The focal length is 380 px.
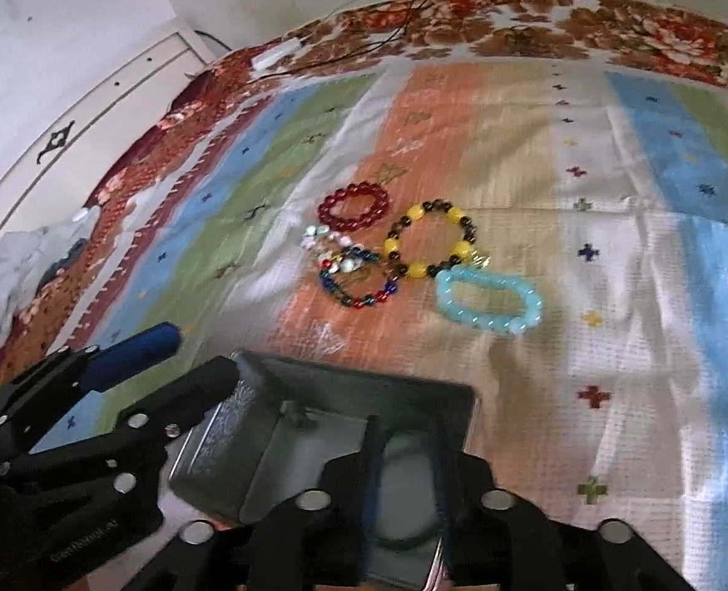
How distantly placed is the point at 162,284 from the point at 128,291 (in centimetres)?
7.8

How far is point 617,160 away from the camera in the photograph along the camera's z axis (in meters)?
0.31

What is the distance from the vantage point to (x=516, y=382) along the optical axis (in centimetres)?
21.3

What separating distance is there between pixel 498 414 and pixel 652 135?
385mm

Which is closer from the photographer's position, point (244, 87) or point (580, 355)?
point (580, 355)

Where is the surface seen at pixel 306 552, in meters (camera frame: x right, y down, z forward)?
(-0.013, 0.048, 0.060)

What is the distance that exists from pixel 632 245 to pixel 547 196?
8.8 centimetres

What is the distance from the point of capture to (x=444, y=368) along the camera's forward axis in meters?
0.23

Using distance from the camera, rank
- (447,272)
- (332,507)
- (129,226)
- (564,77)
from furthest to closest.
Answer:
(129,226), (564,77), (447,272), (332,507)

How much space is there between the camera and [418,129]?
1.444ft

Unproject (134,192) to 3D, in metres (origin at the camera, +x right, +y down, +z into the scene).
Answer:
(-0.463, -0.215, 0.643)

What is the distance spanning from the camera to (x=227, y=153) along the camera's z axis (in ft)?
1.93

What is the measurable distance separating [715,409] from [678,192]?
0.22 meters

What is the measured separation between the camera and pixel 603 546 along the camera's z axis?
0.05 m

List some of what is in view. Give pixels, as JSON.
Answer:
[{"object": "dark bangle", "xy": [408, 491]}]

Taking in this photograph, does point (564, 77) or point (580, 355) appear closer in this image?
point (580, 355)

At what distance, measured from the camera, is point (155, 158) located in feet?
2.37

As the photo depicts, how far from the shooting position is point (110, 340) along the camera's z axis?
0.38 m
